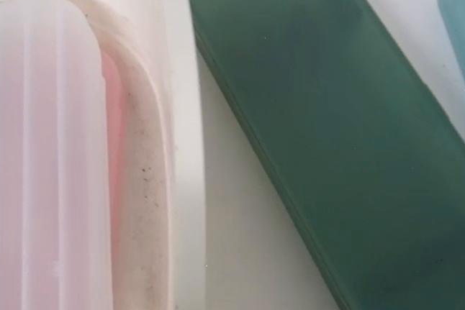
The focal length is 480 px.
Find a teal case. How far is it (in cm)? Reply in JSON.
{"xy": [459, 309], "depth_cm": 17.6}
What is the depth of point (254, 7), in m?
0.216
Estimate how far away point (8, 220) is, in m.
0.185
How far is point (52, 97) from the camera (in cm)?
19.4
